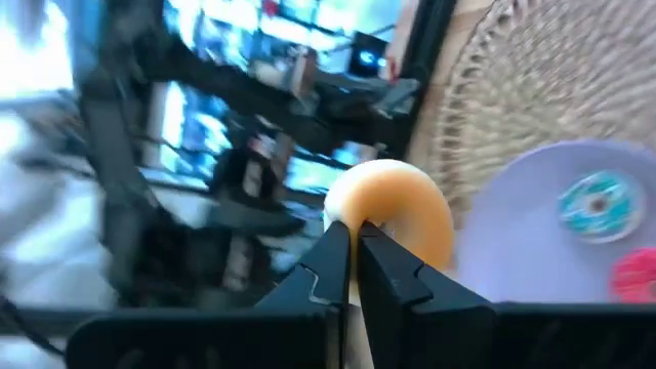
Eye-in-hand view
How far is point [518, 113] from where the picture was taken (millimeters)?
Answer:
324
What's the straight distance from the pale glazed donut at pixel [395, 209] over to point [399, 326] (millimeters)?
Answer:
53
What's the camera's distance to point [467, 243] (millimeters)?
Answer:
328
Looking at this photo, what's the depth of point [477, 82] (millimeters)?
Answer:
387
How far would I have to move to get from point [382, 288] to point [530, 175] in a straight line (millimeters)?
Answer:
264
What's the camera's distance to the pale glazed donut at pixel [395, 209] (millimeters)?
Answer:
112
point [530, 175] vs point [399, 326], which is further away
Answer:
point [530, 175]
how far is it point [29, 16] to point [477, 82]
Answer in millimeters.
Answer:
3601
